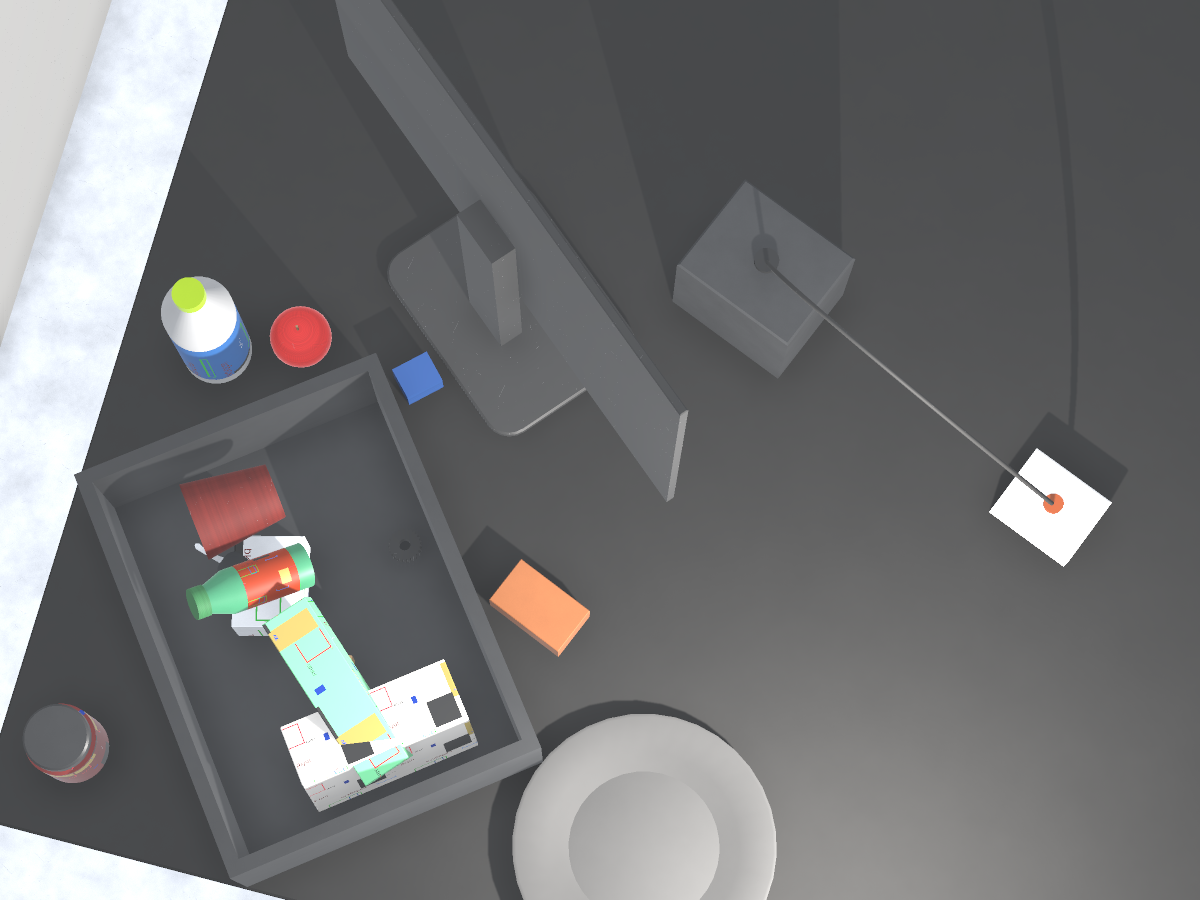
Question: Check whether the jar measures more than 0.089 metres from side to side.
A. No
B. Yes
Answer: A

